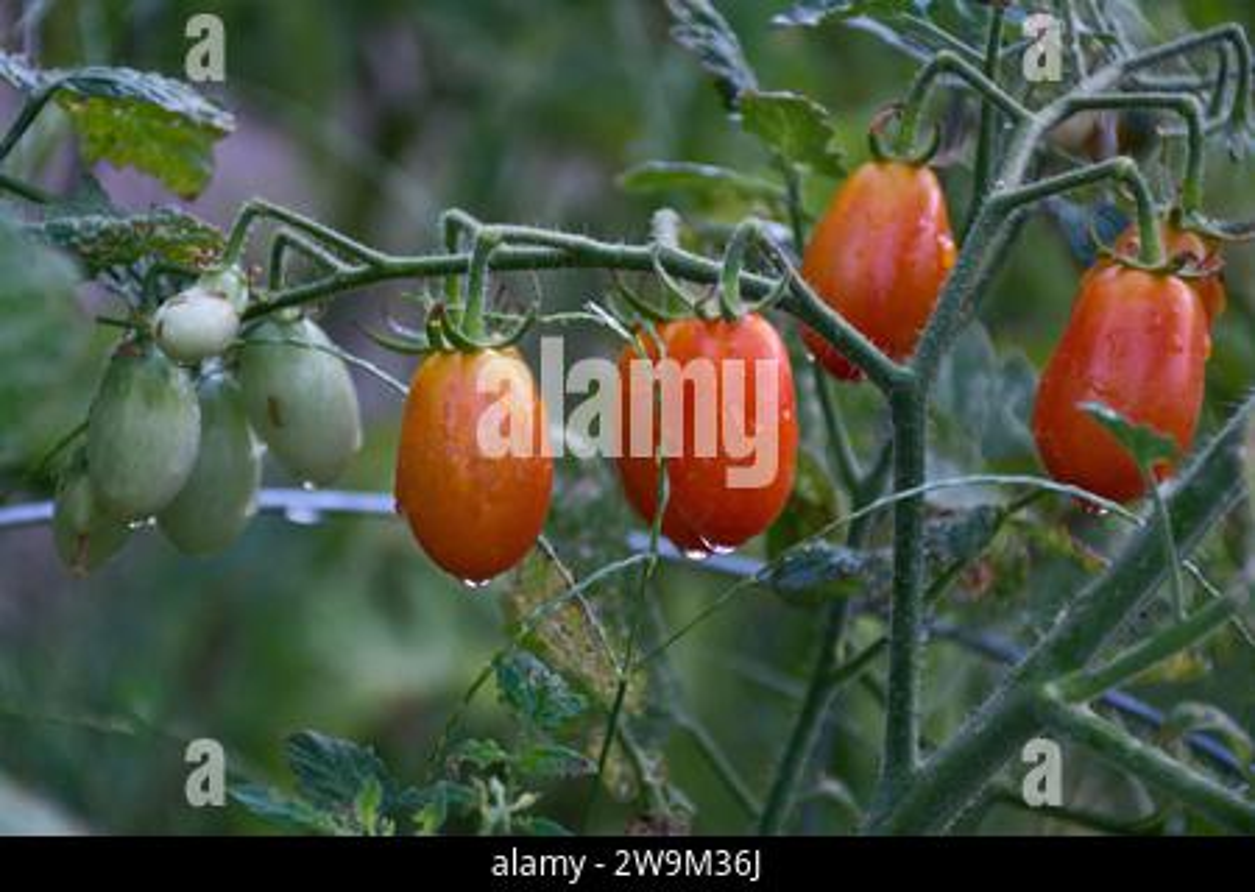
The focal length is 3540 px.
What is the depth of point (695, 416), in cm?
65.6
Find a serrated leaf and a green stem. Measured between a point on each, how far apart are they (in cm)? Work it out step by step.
Serrated leaf: pixel (135, 238), depth ≈ 66.9 cm
Green stem: pixel (904, 597), depth ≈ 67.9 cm
Gap in the image plane ≈ 16.2 cm
Depth gap = 67.9 - 66.9 = 1.0 cm
Distance = √(gap in the image plane² + depth gap²) = √(16.2² + 1.0²) = 16.2 cm
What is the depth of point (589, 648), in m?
0.691
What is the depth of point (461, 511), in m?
0.649
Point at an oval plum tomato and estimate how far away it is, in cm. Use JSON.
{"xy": [709, 430], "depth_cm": 65.4}
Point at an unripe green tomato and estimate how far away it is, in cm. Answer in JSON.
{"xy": [216, 475], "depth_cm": 70.1}
